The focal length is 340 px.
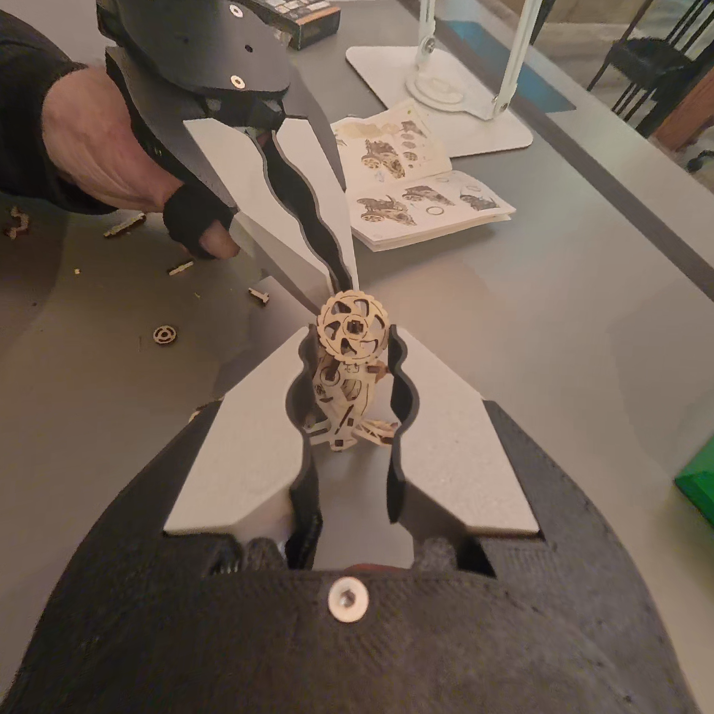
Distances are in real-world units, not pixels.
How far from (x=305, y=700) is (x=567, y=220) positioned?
43.5 cm

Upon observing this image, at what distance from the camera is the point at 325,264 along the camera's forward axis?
15.2 cm

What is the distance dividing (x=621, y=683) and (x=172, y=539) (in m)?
0.068

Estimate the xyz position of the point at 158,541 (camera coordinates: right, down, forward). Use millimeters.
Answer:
(-35, 33, 59)

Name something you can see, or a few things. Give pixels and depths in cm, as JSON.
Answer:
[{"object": "open paper instruction booklet", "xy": [425, 204], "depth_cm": 29.6}]

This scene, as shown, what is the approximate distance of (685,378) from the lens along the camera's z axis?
0.941 ft

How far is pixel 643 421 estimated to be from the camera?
25.7 cm

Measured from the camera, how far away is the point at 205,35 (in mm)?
147

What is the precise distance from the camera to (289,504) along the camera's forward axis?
6.8 centimetres

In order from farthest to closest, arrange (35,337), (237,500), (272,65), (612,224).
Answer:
(612,224), (35,337), (272,65), (237,500)

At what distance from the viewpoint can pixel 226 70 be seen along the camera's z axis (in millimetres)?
147

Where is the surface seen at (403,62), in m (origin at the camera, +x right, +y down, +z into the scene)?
(0.059, -0.384, 0.454)

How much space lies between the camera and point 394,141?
1.121 ft

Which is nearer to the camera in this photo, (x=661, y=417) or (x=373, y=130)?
(x=661, y=417)

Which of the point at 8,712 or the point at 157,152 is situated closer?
the point at 8,712

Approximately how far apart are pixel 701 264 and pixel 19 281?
0.603 meters

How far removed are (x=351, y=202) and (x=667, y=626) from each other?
347 millimetres

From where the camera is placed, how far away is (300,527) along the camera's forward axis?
17.6cm
